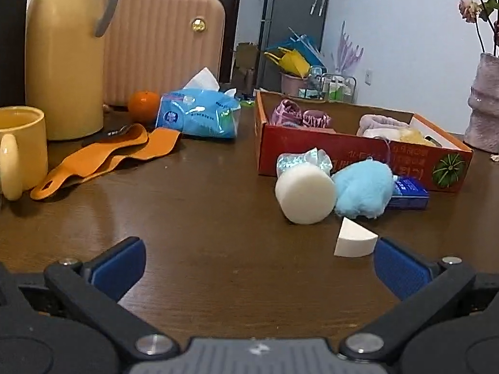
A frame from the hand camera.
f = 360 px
Which way, left or right, would the white wedge sponge at pixel 354,243 travel in the picture if someone kicked it straight at the orange at pixel 144,104? left
Suppose someone insists the orange at pixel 144,104 is not closer to the camera than the shiny wrapped puff at pixel 310,157. Are they wrong or right? right
The arm must reach the yellow thermos at pixel 66,41, starting from the fluffy blue ball at pixel 362,188; which direction across the image is that, right or left? left
Pulling the small blue packet at pixel 410,191 to centre it in the picture: is the trailing edge its right or left side? right
